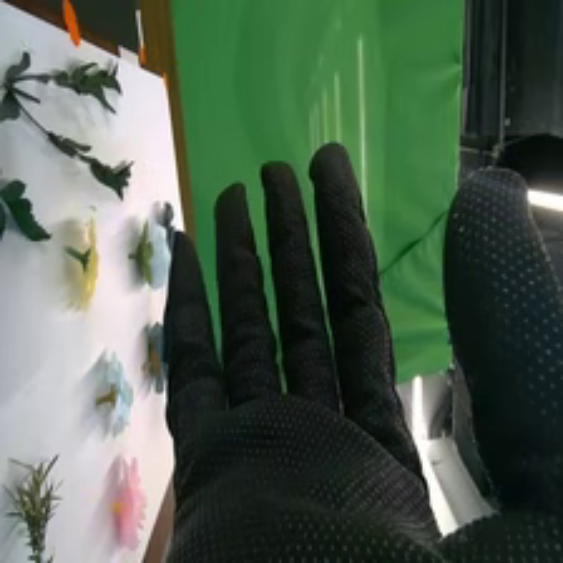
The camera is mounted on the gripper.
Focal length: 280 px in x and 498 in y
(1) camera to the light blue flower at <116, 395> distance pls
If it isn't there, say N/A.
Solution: Approximately 10.8 inches.
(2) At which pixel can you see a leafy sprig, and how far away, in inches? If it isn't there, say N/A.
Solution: <36, 506>, 7.6 inches
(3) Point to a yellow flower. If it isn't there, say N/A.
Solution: <86, 265>
